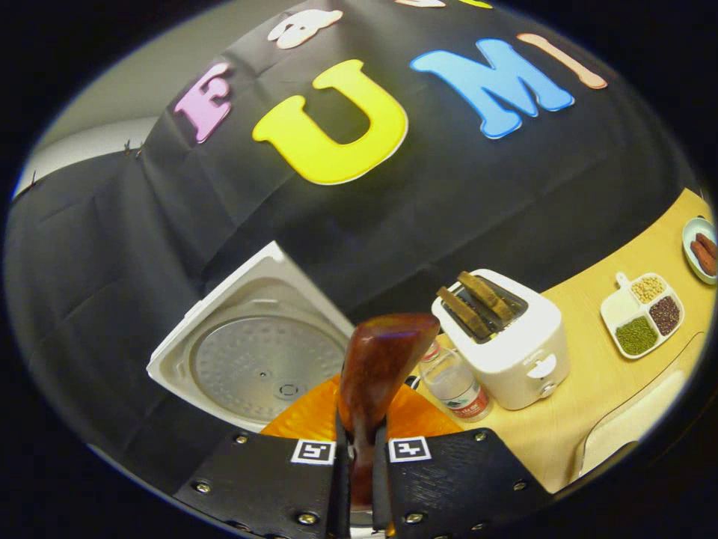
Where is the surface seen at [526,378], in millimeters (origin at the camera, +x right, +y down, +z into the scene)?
(191, 139, 199)

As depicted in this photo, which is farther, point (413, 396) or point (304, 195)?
point (304, 195)

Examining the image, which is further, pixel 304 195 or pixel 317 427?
pixel 304 195

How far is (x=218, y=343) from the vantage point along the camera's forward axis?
18.9 cm

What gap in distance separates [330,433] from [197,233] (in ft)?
2.48

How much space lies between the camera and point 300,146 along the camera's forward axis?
18.24 inches

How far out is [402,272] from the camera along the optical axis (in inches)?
21.40

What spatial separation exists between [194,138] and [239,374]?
79.8 centimetres

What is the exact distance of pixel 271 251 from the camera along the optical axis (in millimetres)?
181

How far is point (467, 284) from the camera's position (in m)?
0.29

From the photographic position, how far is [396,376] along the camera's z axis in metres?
0.07

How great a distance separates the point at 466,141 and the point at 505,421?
572 mm

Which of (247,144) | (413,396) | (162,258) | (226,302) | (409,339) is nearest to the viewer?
(409,339)

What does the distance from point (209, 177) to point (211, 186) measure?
0.108 ft

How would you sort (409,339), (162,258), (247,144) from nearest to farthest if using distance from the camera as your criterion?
1. (409,339)
2. (247,144)
3. (162,258)

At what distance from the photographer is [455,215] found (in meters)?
0.46

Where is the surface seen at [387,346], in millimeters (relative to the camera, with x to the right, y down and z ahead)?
(9, 27, 71)

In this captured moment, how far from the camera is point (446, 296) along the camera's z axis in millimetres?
324

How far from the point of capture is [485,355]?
22.5 cm

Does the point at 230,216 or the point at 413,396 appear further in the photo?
the point at 230,216

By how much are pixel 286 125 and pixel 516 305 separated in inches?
23.56

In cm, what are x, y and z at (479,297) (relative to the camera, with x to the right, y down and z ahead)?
(15.1, 3.9, 27.5)

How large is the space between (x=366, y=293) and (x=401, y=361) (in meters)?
0.51
